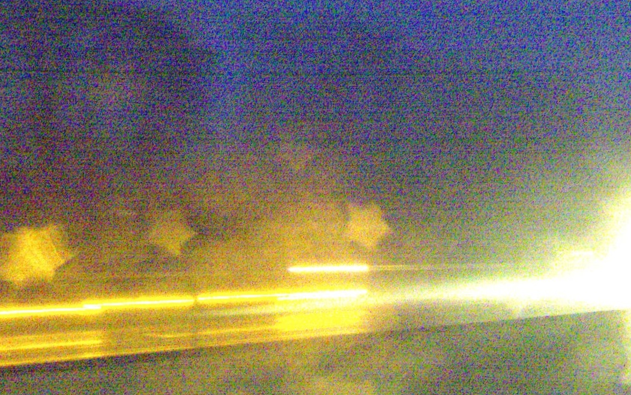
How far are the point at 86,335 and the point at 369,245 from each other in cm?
2779

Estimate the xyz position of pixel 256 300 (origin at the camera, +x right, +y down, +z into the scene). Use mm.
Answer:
(-1602, 2713, 16001)

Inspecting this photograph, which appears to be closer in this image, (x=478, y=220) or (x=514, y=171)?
(x=478, y=220)

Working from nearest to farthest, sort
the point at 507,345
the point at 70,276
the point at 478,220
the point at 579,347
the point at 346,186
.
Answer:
the point at 507,345 < the point at 579,347 < the point at 70,276 < the point at 346,186 < the point at 478,220

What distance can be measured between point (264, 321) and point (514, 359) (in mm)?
12940

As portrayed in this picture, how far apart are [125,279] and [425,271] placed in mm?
25959

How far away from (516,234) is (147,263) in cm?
4035

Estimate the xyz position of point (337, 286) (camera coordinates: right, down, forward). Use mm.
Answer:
(644, 2547, 17455)

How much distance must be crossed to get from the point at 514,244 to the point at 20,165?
3661 cm

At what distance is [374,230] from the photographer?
142 ft

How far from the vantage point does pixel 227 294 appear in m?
15.7

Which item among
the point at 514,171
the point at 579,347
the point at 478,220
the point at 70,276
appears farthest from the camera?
the point at 514,171

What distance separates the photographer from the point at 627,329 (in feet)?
14.1

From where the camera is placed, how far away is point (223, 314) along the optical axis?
50.8ft

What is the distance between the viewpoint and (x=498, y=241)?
47.3 metres

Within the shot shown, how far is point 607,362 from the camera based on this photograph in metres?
4.09

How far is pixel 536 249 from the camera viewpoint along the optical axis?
48.5 metres

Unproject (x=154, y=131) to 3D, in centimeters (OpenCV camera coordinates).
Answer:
(-1047, -409, 3879)

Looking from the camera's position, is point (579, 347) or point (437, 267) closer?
point (579, 347)

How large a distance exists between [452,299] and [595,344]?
49.0 feet

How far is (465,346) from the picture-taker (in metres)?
3.46

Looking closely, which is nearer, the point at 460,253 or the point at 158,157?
the point at 158,157

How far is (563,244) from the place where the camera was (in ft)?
165
